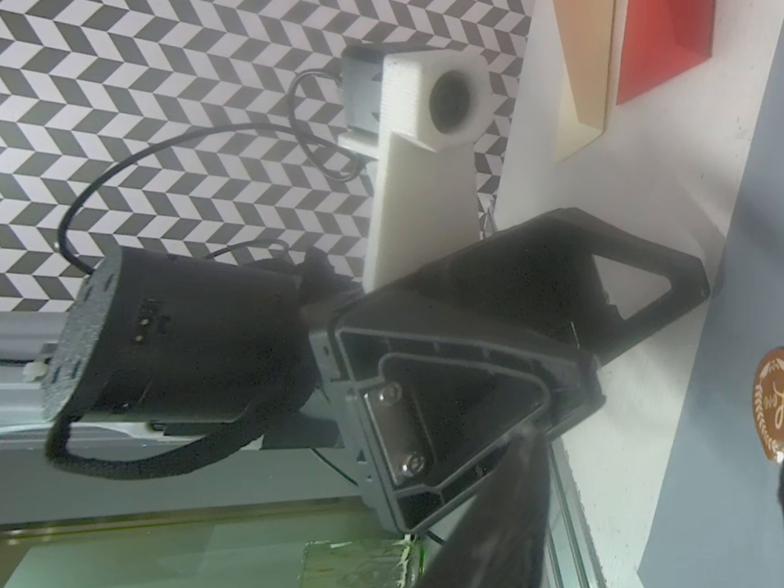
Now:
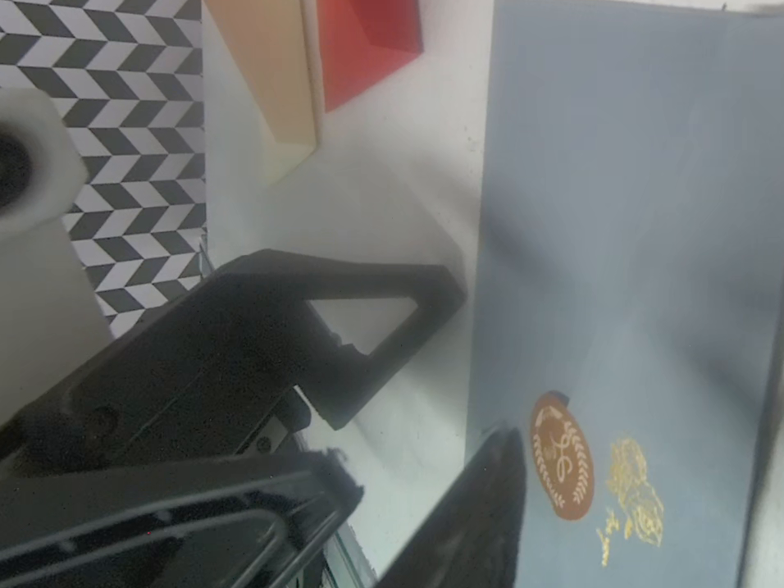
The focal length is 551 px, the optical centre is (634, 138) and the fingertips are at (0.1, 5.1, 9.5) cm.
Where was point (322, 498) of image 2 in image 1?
[577, 389]
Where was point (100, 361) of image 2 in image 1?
[468, 250]
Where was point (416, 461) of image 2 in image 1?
[637, 413]
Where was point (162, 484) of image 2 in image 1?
[491, 331]
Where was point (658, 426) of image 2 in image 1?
out of view
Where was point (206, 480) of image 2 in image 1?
[514, 340]
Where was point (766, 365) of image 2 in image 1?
out of view
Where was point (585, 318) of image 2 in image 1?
out of view
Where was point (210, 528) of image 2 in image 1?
[508, 377]
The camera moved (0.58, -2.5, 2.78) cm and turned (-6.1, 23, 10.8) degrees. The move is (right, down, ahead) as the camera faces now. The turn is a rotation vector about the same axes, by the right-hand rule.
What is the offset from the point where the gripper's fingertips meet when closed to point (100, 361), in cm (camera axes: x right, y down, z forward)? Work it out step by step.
Match in image 1: (468, 250)
Lens distortion: small
With the camera's turn undone = (468, 250) rotated by (6.1, -23, -10.8) degrees = (211, 267)
Shift in x = 211 - 100 = 111 px
Pixels from centre = 211 - 634 = -423 px
Depth = (focal length × move right - pixels from centre × move ahead) / shift = (551 × 0.58 - (-423) × 2.78) / 111 = (319.58 - (-1175.94)) / 111 = 1495.52 / 111 = 13.5 cm
Right of the camera ≈ -13.2 cm
Down from the camera ≈ 5.1 cm
From the fingertips = (right, down, depth) - fingertips = (-13.2, 5.1, 13.5) - (0.1, 5.1, 9.5) = (-13.3, 0.0, 4.0) cm
Between the fingers? no
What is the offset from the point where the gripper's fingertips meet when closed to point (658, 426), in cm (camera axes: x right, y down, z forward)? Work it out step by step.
Match in image 1: out of view, so can't triangulate
Depth by eye ≈ 12.3 cm
Right of the camera ≈ 0.5 cm
Down from the camera ≈ 6.0 cm
From the fingertips = (right, down, depth) - fingertips = (0.5, 6.0, 12.3) - (0.1, 5.1, 9.5) = (0.4, 0.9, 2.8) cm
Between the fingers? no
